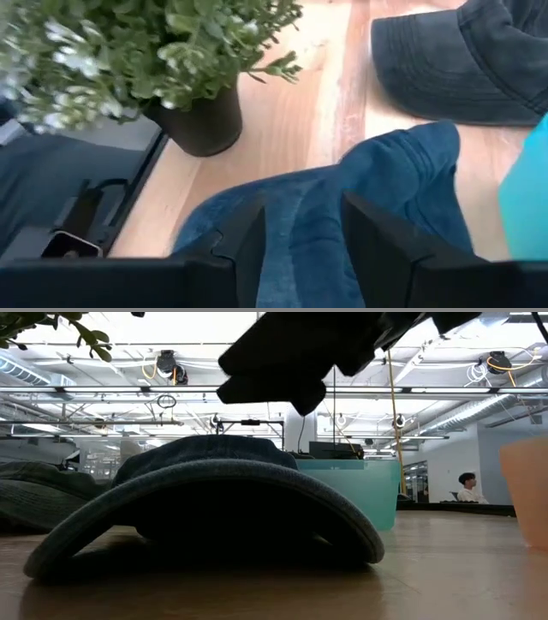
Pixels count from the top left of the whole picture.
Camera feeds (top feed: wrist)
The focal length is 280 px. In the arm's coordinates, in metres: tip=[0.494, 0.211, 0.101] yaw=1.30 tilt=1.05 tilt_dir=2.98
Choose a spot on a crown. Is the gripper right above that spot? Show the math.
Crown: at (511, 53)
Going straight down, the gripper lands at: (310, 240)
Error right in the image ≈ 0.164 m
Error up in the image ≈ 0.141 m
Image right, in the arm's axes = (cos(yaw), sin(yaw)) = (cos(1.30), sin(1.30)) = (0.267, 0.964)
Image up, in the arm's axes = (-sin(yaw), cos(yaw)) = (-0.964, 0.267)
Move = error right · image right + error up · image up = 0.164 · (0.267, 0.964) + 0.141 · (-0.964, 0.267) = (-0.092, 0.196) m
Goal = tip + move = (0.494, 0.211) + (-0.092, 0.196) = (0.402, 0.407) m
Distance to move = √((-0.092)² + 0.196²) = 0.217 m
Lined up (within 0.02 m)? 0.217 ≥ 0.02, so no
